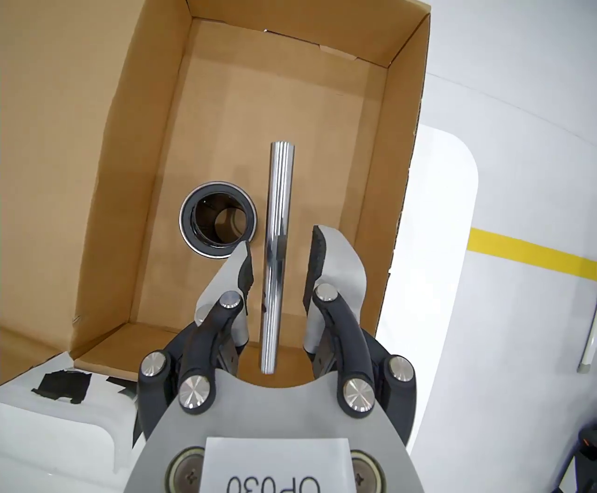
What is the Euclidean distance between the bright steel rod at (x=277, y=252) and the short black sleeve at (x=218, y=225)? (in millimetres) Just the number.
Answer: 102
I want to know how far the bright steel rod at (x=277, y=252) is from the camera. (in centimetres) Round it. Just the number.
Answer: 13
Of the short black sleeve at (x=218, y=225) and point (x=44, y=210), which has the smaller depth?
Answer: point (x=44, y=210)
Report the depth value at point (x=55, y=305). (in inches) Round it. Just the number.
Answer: 6
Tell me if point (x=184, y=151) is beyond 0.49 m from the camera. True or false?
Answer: false
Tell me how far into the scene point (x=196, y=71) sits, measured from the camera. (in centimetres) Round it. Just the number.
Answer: 21
